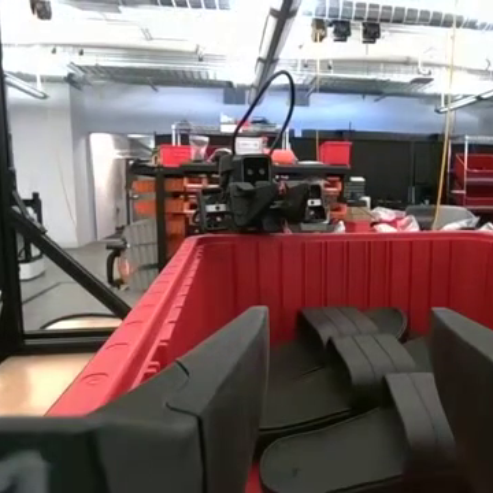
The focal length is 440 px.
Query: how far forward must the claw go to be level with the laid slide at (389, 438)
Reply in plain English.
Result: 17.4 centimeters.
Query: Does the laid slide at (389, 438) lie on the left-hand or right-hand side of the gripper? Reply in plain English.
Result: For the laid slide at (389, 438), it's right.
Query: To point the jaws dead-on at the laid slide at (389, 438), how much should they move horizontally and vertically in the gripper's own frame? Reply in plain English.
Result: The gripper should go 5.5 centimeters right and 20.4 centimeters down.
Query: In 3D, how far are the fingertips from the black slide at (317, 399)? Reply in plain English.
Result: The black slide at (317, 399) is 32.0 centimeters away.
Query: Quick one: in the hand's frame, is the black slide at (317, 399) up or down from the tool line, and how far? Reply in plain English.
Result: It's 21.6 centimeters down in the gripper's frame.
